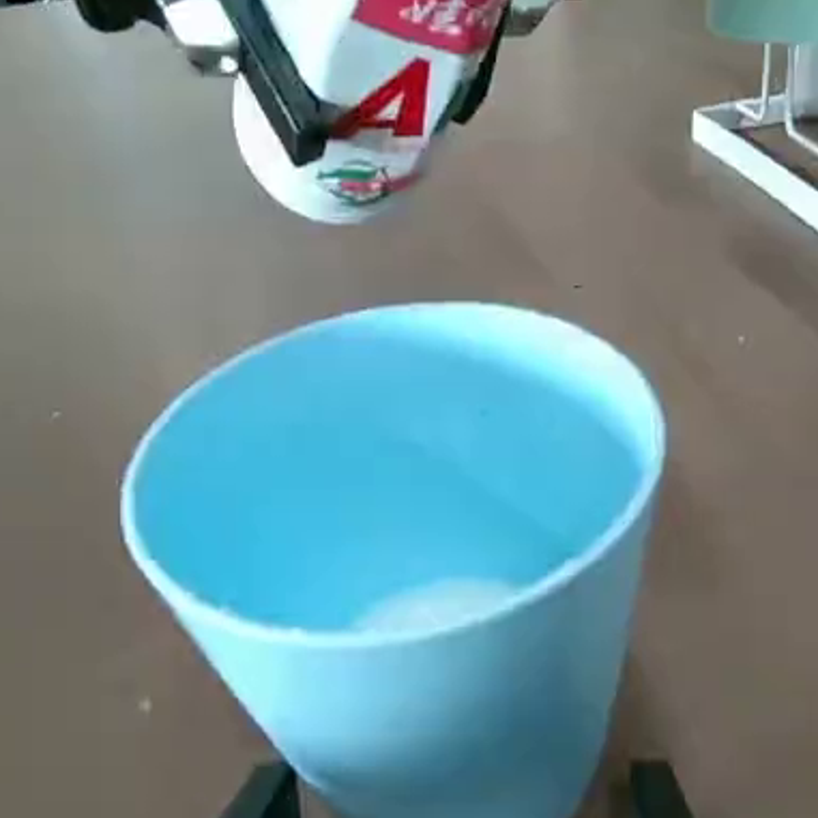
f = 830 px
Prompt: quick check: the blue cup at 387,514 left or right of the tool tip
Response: Should be left.

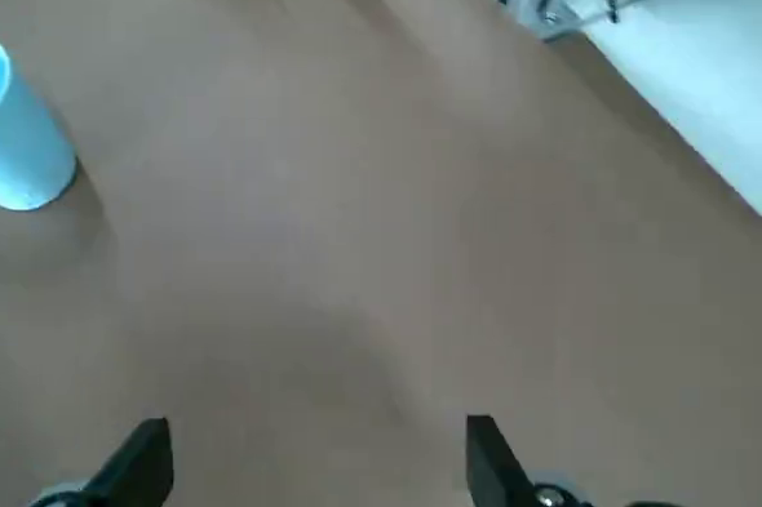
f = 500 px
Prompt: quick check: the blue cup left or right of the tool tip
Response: Should be left.

